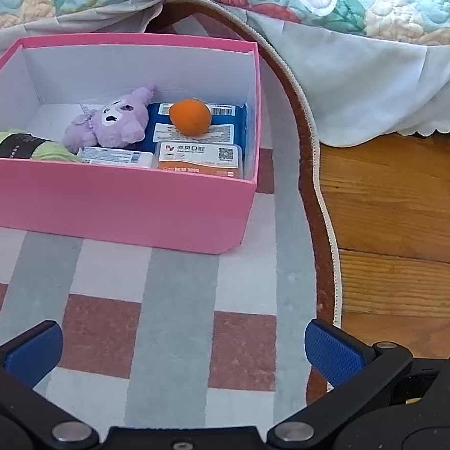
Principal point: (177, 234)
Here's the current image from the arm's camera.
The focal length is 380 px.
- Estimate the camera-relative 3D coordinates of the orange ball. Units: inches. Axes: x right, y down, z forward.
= (0.3, -5.1, 15.1)
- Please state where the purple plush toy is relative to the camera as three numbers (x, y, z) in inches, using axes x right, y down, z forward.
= (-2.8, -4.7, 14.8)
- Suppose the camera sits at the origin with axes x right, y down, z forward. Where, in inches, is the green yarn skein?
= (-6.1, -3.4, 12.7)
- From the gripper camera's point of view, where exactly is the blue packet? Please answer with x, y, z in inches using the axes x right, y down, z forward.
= (1.9, -4.8, 15.7)
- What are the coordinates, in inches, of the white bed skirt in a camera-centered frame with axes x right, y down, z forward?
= (9.2, -6.7, 14.2)
